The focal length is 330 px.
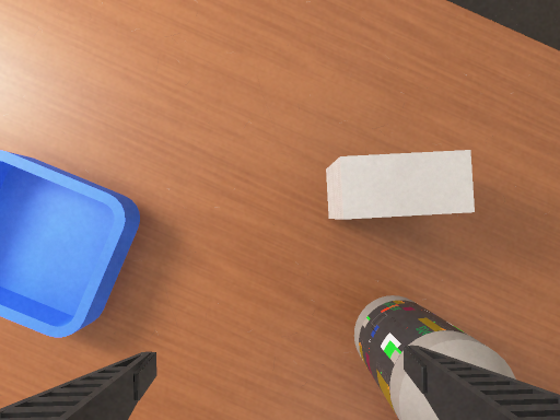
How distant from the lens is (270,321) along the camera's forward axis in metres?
0.265

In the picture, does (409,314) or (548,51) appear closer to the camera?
(409,314)

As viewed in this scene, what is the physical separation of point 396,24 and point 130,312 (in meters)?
0.313

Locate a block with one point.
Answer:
[400,185]

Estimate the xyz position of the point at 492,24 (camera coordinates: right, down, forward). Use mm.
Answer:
(173, -151, 273)

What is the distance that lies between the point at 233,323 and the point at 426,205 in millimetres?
167

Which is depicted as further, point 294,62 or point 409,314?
point 294,62

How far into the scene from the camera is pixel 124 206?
0.793ft

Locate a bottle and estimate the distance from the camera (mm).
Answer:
[412, 327], 198 mm

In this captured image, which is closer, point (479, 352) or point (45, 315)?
point (479, 352)

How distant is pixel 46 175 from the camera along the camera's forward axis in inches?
9.36

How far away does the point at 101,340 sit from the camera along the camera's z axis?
0.861 ft

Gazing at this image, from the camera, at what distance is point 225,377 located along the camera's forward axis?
264mm

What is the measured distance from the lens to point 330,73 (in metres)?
0.270

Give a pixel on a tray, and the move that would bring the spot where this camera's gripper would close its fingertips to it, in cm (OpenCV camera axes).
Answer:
(58, 245), offset (-17.2, -2.7, 13.8)

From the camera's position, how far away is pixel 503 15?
560 millimetres

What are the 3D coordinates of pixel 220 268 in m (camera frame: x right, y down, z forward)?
(-0.047, 0.046, 0.265)

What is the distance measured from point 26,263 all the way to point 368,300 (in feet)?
0.881

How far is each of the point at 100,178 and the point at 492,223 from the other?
12.44 inches

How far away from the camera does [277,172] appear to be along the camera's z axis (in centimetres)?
26.7
